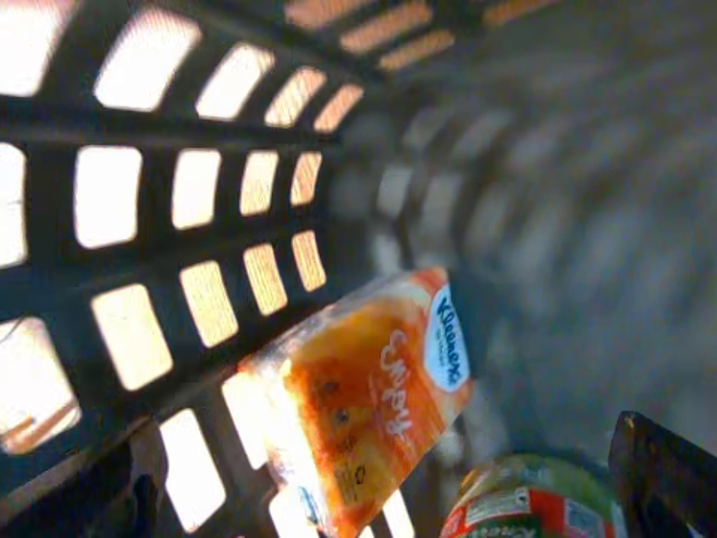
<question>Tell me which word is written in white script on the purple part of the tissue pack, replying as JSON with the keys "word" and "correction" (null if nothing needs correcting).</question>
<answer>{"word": "Enjoy", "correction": "The part with the white script is orange, not purple."}</answer>
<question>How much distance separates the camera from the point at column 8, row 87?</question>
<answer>Around 7.7 cm.</answer>
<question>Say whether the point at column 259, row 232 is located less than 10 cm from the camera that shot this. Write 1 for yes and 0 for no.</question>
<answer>0</answer>
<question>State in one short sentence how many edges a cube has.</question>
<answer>A cube has twelve edges.</answer>
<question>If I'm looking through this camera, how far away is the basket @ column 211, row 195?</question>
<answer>That's 12.5 cm.</answer>
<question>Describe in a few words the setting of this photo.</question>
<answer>Inside a dark plastic basket with slotted sides</answer>
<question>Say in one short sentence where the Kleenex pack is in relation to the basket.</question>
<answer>The Kleenex pack is inside the basket.</answer>
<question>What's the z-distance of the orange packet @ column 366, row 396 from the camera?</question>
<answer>Maybe 12.7 cm.</answer>
